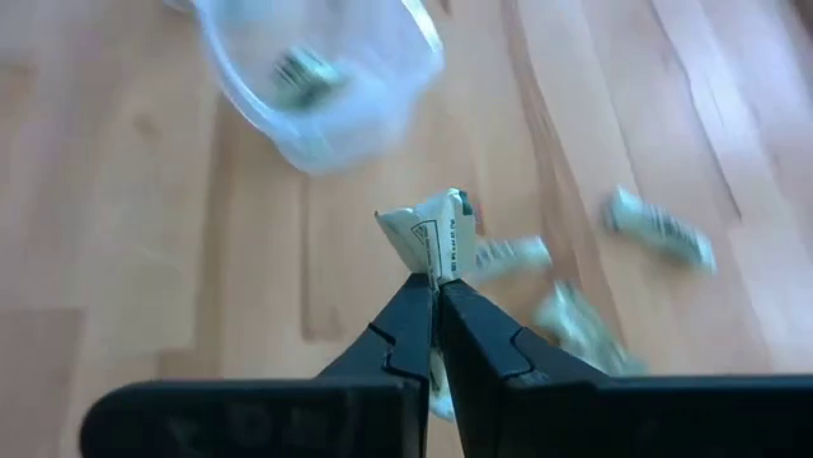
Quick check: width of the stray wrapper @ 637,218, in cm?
About 1.7 centimeters
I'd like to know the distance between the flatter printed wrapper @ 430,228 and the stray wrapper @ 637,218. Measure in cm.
About 14.9 centimeters
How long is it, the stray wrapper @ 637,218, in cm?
About 5.7 centimeters
